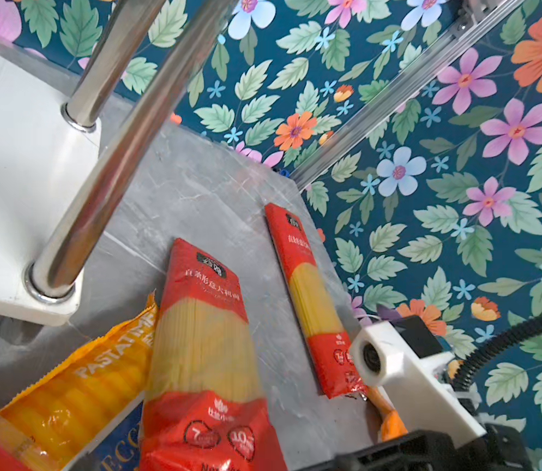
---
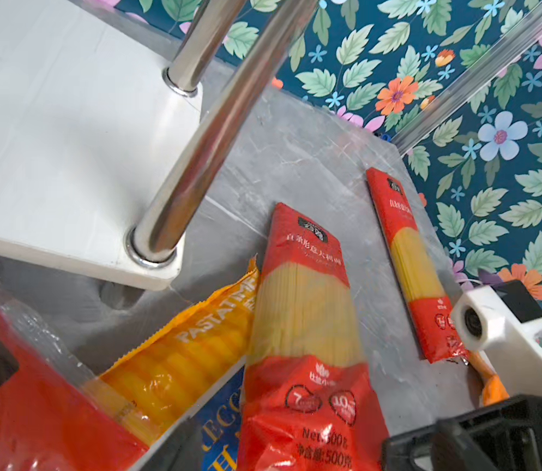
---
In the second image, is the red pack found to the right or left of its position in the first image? Right.
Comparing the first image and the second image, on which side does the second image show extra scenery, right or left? Left.
